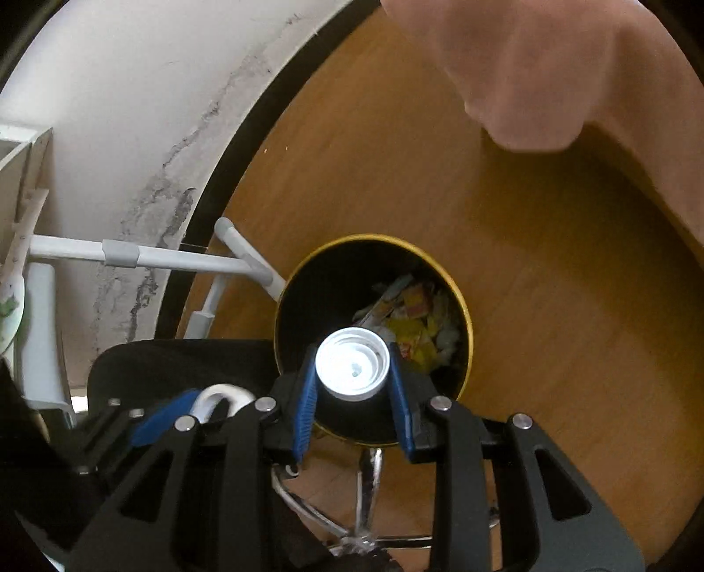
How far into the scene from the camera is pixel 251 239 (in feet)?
2.34

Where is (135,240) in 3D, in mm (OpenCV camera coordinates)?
(-639, -148, 601)

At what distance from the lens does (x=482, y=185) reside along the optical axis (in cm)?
44.7

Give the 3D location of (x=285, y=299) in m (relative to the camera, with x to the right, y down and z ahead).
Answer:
(-0.078, 0.011, 0.316)

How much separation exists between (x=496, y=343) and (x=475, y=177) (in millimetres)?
317

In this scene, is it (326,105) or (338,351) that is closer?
(338,351)

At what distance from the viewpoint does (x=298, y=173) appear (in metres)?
0.65

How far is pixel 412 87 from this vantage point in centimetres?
52.2

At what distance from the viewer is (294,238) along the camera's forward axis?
0.65 meters

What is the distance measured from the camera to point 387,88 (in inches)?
21.65

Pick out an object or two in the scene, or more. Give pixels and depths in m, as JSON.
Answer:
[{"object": "bin", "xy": [418, 320], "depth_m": 0.370}]

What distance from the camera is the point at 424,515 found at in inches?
17.11

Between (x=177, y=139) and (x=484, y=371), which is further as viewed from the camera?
(x=177, y=139)

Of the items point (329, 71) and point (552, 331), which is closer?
point (552, 331)

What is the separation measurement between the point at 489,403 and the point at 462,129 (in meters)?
0.56

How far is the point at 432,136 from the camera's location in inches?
19.73

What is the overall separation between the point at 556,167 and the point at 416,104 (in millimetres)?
352

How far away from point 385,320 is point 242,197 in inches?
23.80
